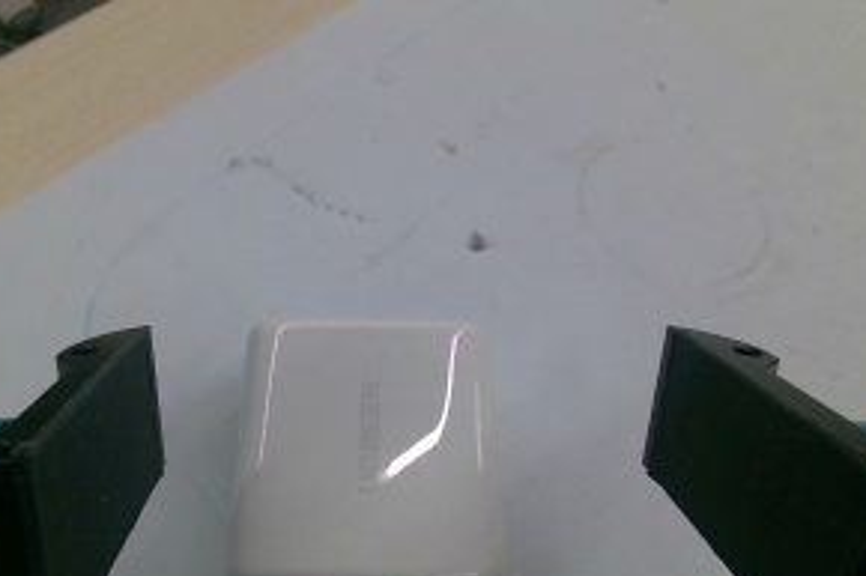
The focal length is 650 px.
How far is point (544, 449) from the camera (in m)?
0.142
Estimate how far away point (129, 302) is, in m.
0.159
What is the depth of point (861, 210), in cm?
17.2
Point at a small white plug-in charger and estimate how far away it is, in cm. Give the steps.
Location: (371, 517)
Opposite edges: (237, 505), (500, 505)
Size in the image = 500 - 237 = 263 px
Physical size ~ 4.5 cm
Depth = focal length * physical size / size in the image = 650 * 4.5 / 263 = 11.1 cm
